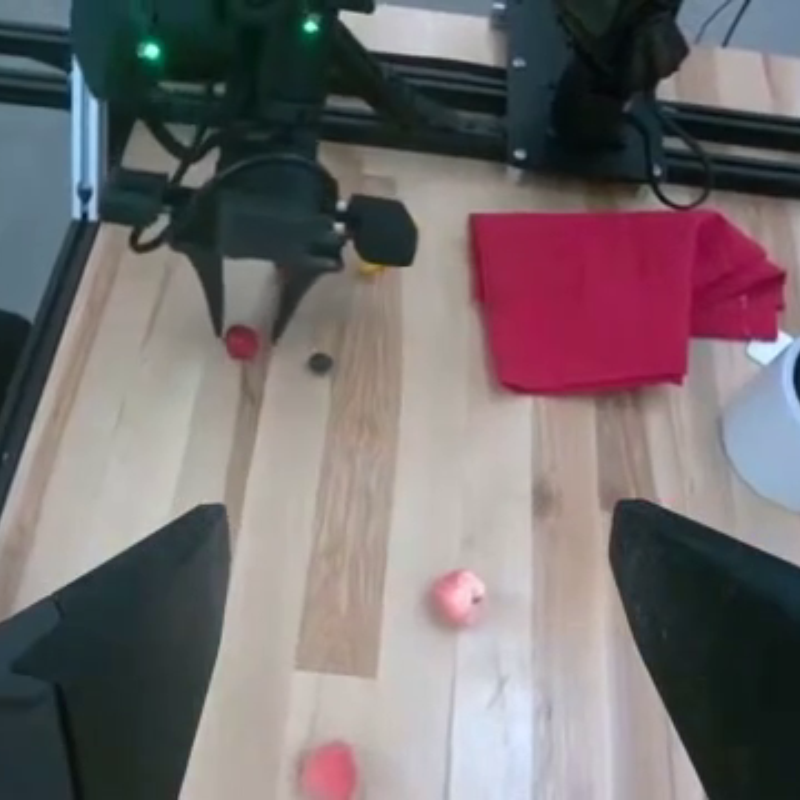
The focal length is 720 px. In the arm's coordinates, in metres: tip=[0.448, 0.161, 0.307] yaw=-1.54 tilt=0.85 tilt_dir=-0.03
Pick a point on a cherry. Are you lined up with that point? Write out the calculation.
Cherry: pixel (241, 341)
Going straight down, the gripper lands at: (332, 711)
Gap right in the image ≈ -0.065 m
Gap up in the image ≈ 0.225 m
Image right, in the arm's axes = (cos(yaw), sin(yaw)) = (cos(-1.54), sin(-1.54)) = (0.031, -1.000)
Image up, in the arm's axes = (-sin(yaw), cos(yaw)) = (1.000, 0.031)
Move = gap right × image right + gap up × image up = -0.065 × (0.031, -1.000) + 0.225 × (1.000, 0.031) = (0.223, 0.072) m
New position = tip + move = (0.448, 0.161) + (0.223, 0.072) = (0.671, 0.233) m
Distance to move = √(0.223² + 0.072²) = 0.234 m
Lined up (within 0.02 m)? 0.234 ≥ 0.02, so no
